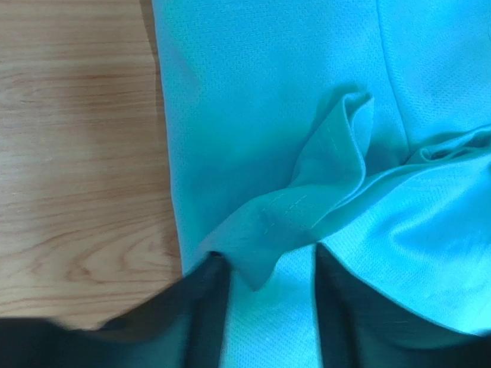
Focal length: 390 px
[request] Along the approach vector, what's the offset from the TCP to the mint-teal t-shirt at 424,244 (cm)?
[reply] Roughly 2.3 cm.
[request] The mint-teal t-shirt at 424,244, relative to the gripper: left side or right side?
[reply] Right, as far as I can tell.
